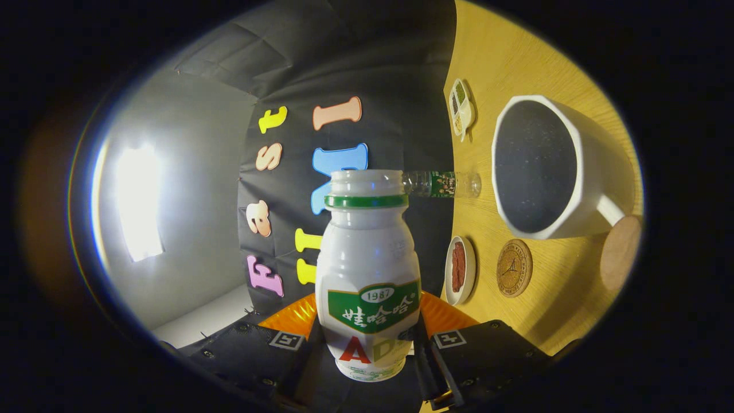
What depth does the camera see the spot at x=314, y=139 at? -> approximately 83 cm
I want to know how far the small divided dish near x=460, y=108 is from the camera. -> approximately 38 cm
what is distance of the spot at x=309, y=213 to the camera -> approximately 89 cm
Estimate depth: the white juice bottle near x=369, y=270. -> approximately 7 cm
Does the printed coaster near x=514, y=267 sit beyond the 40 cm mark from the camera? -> no
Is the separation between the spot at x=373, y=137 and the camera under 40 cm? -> no
